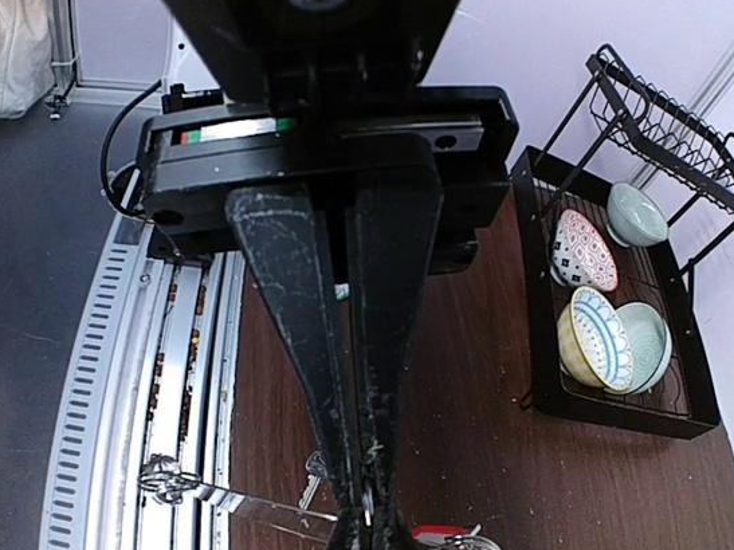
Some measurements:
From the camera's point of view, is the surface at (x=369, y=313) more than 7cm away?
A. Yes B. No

A

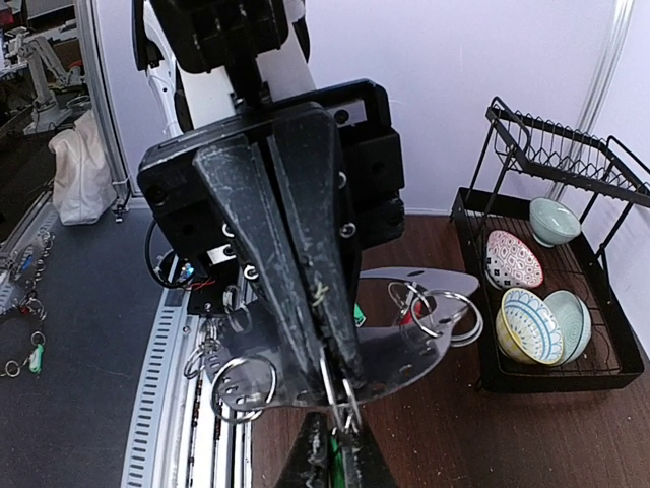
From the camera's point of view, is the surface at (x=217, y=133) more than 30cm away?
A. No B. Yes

A

